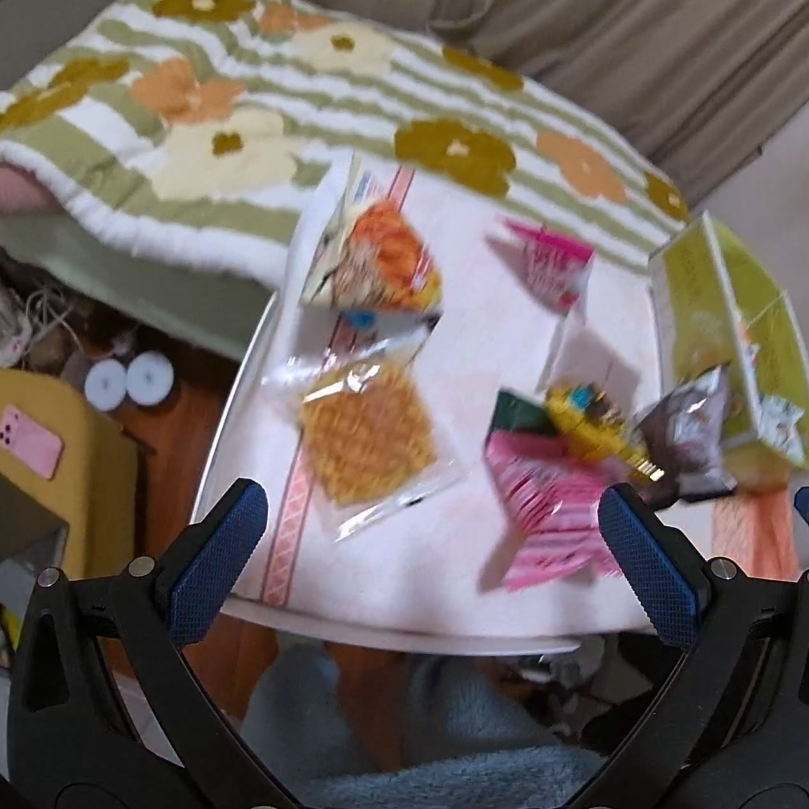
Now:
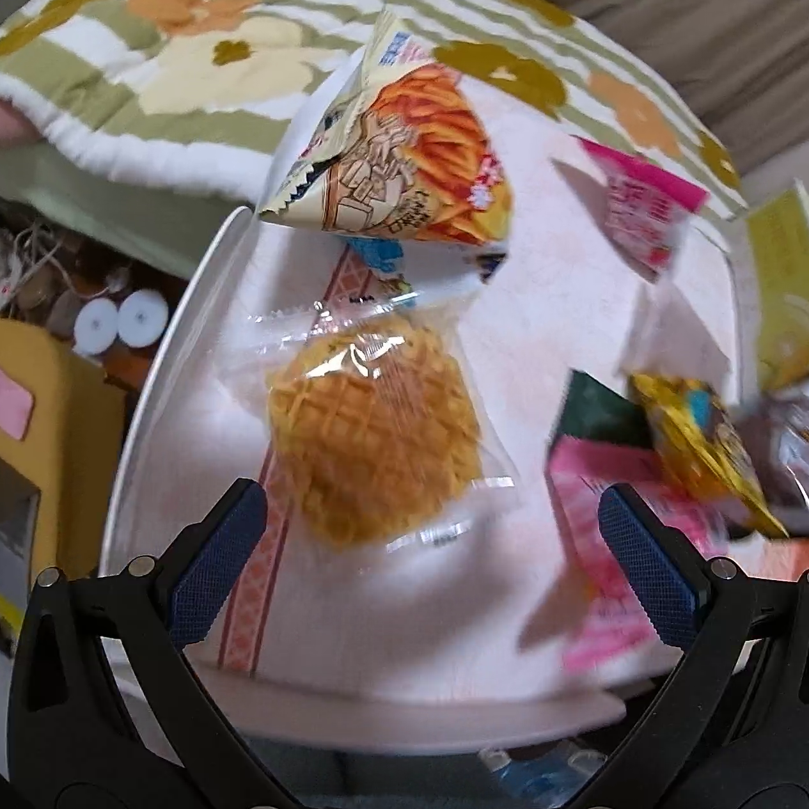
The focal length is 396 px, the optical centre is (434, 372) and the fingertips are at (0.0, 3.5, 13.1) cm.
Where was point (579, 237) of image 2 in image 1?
[504, 293]
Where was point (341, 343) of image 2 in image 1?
[341, 374]
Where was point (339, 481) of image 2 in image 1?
[344, 455]
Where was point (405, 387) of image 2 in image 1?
[381, 398]
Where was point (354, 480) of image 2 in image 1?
[353, 456]
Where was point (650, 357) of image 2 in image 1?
[560, 375]
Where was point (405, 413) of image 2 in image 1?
[382, 414]
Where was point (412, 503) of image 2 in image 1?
[389, 473]
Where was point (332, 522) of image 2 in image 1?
[340, 483]
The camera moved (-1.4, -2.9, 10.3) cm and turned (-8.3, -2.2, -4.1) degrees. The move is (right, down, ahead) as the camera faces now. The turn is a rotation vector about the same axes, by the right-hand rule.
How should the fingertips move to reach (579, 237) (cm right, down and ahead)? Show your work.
Match in image 1: (504, 293)
Lens distortion: too large to triangulate
Depth by eye ≈ 25.3 cm
Right of the camera ≈ 10.2 cm
Down from the camera ≈ -9.5 cm
Offset = (right, down, depth) − fingertips = (10.2, -9.5, 25.3) − (0.0, 3.5, 13.1) = (10.2, -13.0, 12.2) cm
Would the fingertips close on that exact spot? no
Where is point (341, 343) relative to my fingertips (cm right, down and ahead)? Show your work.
Match in image 1: (341, 374)
Lens distortion: small
Without the rotation = (341, 374) rotated by (8.3, 2.2, 4.1) degrees = (358, 310)
Disparity in y = 310 − 343 = -33 px
Pixels from centre = 310 − 372 = -62 px
Depth = (focal length × move down − pixels from centre × move ahead) ÷ disparity = (396 × (-2.9) − (-62) × 10.3) ÷ (-33) = (-1148.4 − (-638.6)) ÷ (-33) = -509.8 ÷ (-33) = 15.4 cm
Right of the camera = (x − centre x) × depth ÷ focal length = (341 − 434) × 15.4 ÷ 396 = -3.6 cm
Down from the camera = (y − centre y) × depth ÷ focal length = (343 − 372) × 15.4 ÷ 396 = -1.1 cm
Offset = (right, down, depth) − fingertips = (-3.6, -1.1, 15.4) − (0.0, 3.5, 13.1) = (-3.6, -4.6, 2.3) cm
Would the fingertips close on that exact spot? no
